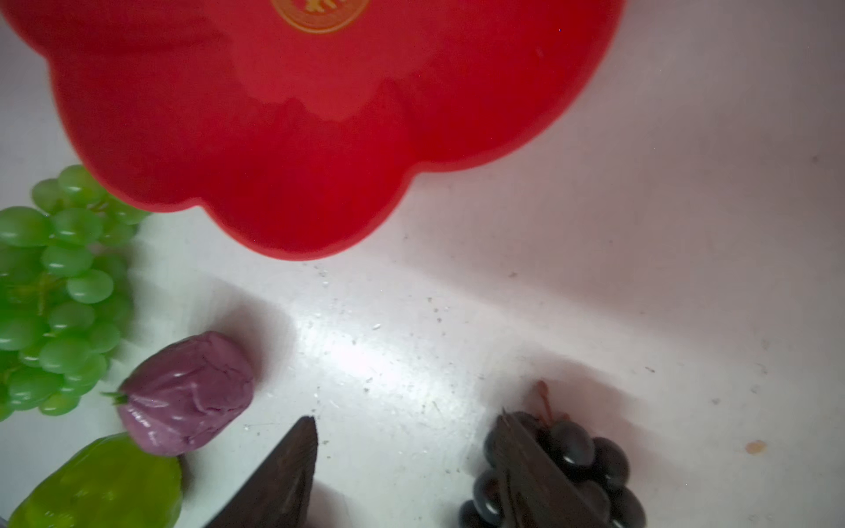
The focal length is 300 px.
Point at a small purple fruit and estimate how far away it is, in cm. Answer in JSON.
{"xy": [186, 391], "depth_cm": 14.2}
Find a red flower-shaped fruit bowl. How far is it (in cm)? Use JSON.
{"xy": [274, 112], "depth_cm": 15.4}
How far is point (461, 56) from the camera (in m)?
0.13
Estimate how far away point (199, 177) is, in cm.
13.0
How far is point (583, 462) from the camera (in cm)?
12.2
